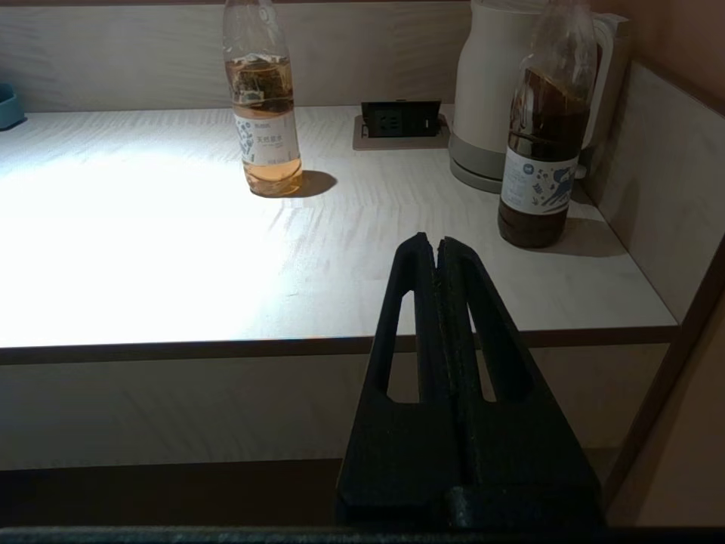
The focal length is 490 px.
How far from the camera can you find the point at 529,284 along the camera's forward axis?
42.0 cm

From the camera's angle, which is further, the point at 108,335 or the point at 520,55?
the point at 520,55

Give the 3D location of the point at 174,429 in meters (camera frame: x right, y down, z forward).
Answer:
(-0.165, 0.139, 0.444)

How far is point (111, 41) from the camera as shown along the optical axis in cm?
75.0

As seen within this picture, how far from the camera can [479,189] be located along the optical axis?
21.83 inches

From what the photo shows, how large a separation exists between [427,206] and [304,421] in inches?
10.03

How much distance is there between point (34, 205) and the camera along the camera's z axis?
57.1cm

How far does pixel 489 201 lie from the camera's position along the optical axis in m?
0.533

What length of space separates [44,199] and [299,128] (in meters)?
0.332

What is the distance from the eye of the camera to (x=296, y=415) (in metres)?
0.434

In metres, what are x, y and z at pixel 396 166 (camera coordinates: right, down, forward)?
(0.044, -0.131, 0.608)

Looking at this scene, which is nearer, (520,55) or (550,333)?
(550,333)

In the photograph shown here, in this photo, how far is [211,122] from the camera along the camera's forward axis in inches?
29.81

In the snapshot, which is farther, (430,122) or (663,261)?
(430,122)

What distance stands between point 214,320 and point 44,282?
17.2 cm

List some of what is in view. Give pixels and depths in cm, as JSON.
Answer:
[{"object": "dark bottle", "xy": [545, 135], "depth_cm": 39.2}]

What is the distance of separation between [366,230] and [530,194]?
165 millimetres

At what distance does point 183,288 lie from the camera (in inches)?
17.28
